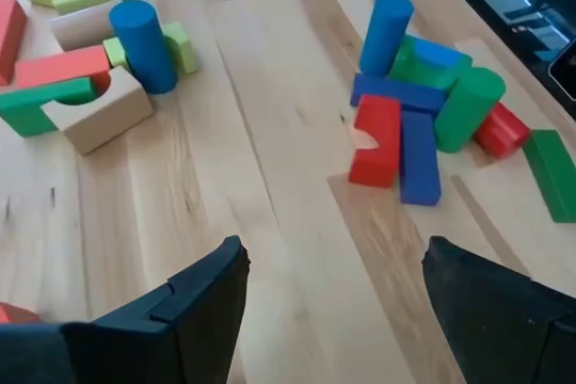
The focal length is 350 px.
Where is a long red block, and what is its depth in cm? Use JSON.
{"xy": [374, 169], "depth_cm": 23.3}
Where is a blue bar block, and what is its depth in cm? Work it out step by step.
Location: (134, 21)
Edge pixels: (126, 55), (164, 38)
Apparent size = √((164 − 126)² + (55 − 38)²) = 42 px
True size ≈ 3.0 cm
Distance from the camera = focal length × true size / apparent size = 350 × 3.0 / 42 = 25.0 cm
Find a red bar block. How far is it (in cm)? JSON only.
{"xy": [502, 134], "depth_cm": 25.4}
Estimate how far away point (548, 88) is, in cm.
31.1
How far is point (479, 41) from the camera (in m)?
0.34
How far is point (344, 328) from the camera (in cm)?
20.1
